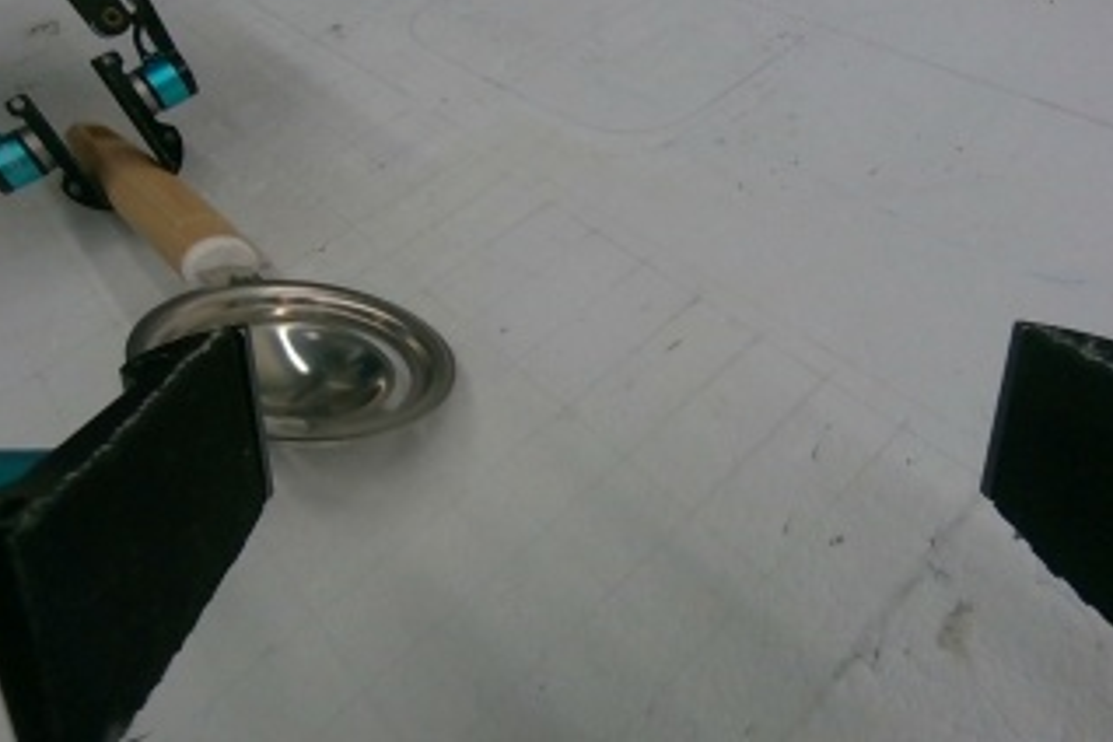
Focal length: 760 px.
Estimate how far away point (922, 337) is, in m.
0.18
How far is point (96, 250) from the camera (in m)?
0.24
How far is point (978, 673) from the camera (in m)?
0.13
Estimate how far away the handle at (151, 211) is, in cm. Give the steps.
Actual size ≈ 1.9 cm
Edge pixels: (134, 229), (181, 182)
Size in the image = √((181 - 134)² + (229 - 182)²) = 66 px
Distance = focal length · actual size / size in the image = 760 · 1.9 / 66 = 21.9 cm
